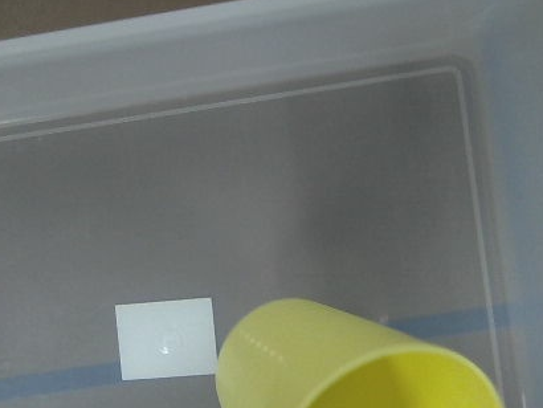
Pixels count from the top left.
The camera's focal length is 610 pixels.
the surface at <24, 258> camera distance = 28.1 centimeters
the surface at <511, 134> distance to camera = 26.3 centimeters
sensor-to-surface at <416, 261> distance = 28.3 centimeters
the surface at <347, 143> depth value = 27.9 centimeters
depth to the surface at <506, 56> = 25.3 centimeters
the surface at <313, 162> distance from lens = 28.0 centimeters
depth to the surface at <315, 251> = 28.2 centimeters
